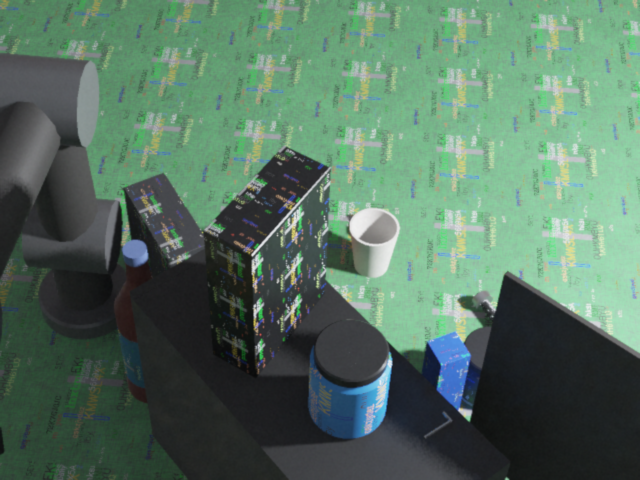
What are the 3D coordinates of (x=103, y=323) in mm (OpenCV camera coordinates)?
(-319, 123, 1726)

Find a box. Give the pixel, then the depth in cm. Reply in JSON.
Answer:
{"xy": [267, 259], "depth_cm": 119.8}

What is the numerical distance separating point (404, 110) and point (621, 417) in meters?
0.93

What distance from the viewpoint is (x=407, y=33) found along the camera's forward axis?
2.22 m

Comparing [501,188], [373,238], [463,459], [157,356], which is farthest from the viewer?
[501,188]

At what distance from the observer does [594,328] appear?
3.998ft

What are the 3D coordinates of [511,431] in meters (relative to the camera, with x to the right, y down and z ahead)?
(0.235, 0.235, 1.439)

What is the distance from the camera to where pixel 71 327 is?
1.72 metres

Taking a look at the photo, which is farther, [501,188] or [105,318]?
[501,188]

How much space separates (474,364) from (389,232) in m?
0.29

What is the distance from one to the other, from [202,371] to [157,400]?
22.0 cm

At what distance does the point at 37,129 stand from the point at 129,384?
0.44 meters

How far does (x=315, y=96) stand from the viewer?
209.9cm

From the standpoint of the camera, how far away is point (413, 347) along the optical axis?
1751mm

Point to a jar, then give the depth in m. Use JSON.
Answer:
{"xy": [349, 379], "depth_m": 1.194}

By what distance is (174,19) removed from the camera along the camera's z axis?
2.23m

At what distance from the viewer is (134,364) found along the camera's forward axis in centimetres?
160.6

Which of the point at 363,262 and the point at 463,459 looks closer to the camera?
the point at 463,459

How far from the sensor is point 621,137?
205.2 centimetres
